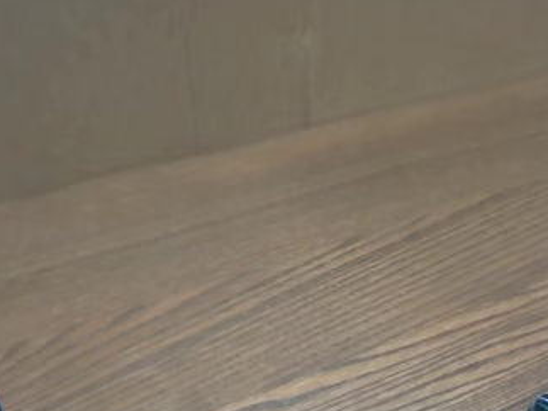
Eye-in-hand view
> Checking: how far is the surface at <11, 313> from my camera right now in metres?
approx. 0.403 metres
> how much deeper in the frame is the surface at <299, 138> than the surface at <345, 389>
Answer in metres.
approx. 0.349 metres
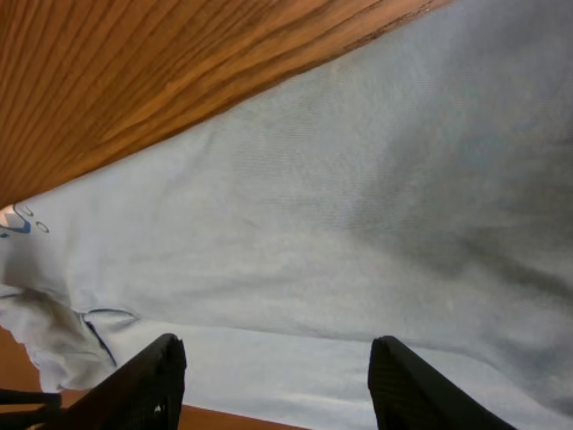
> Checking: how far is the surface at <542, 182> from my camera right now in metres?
approx. 0.141 metres
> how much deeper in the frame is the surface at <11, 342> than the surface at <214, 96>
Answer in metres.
approx. 0.421 metres
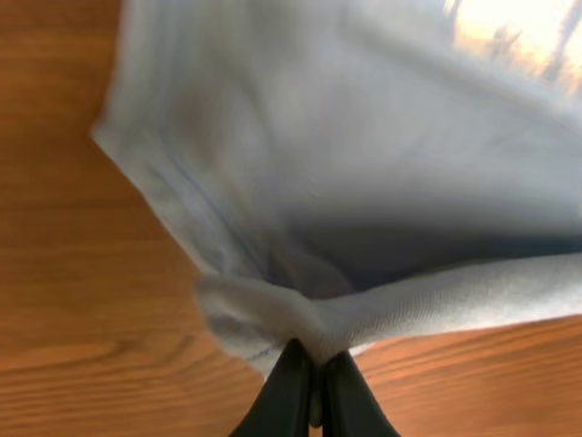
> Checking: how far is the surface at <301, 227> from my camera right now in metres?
approx. 0.208 metres
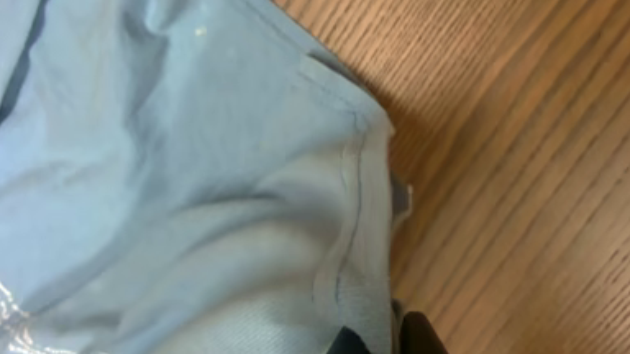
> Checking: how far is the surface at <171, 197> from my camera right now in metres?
approx. 0.299 metres
